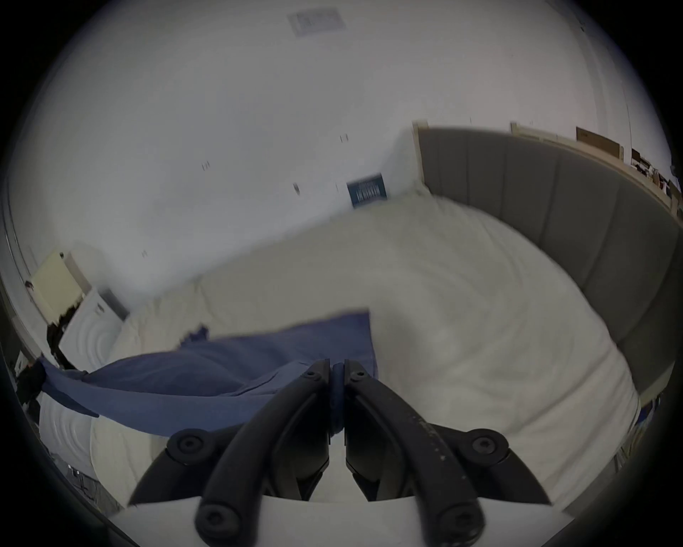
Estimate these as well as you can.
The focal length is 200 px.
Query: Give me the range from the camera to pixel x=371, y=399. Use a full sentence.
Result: The camera is separated from pixel x=371, y=399 by 6.9 centimetres.
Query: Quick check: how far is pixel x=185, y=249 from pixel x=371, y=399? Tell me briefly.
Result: Straight-line distance, pixel x=185, y=249 to pixel x=371, y=399: 118.9 centimetres.
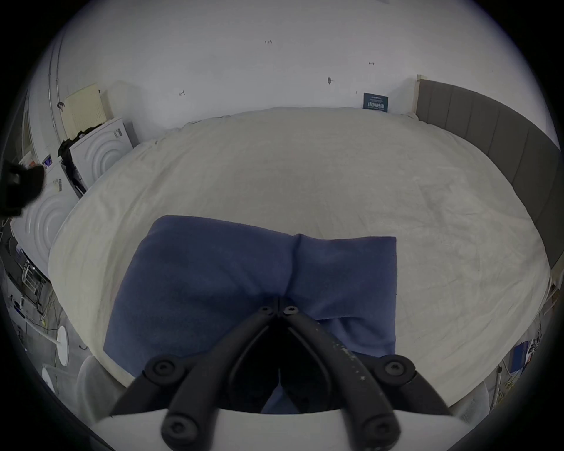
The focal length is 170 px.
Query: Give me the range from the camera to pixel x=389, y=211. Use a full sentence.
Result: The camera is separated from pixel x=389, y=211 by 18.6 centimetres.
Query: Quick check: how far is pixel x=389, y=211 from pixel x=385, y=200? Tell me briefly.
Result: Straight-line distance, pixel x=389, y=211 to pixel x=385, y=200: 2.0 centimetres.
